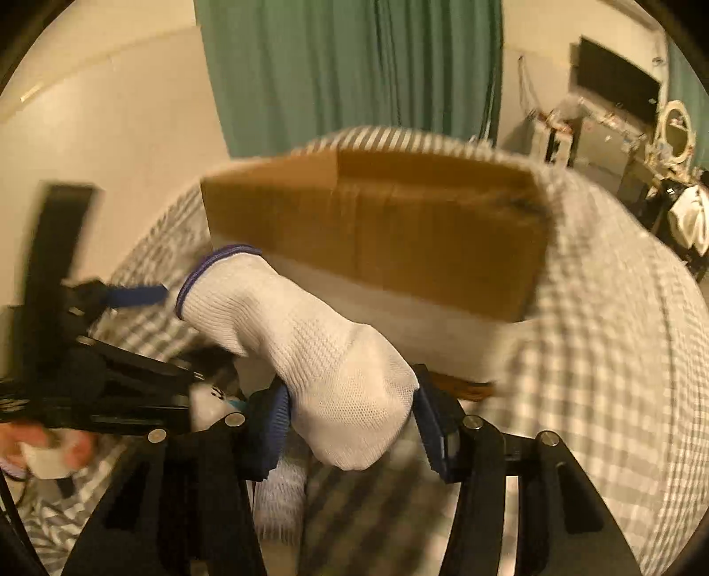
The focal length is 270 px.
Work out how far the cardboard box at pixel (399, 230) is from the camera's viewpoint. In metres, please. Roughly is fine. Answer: I'd say 0.10 metres.
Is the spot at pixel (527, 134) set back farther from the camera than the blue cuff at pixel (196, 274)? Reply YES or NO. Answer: YES
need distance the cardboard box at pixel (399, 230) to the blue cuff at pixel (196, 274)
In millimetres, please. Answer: Just about 89 millimetres.
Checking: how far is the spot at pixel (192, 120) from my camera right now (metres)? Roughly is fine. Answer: Looks like 0.60 metres.
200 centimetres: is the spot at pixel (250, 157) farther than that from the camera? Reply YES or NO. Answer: NO
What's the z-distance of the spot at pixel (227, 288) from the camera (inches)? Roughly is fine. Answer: Close to 4 inches.
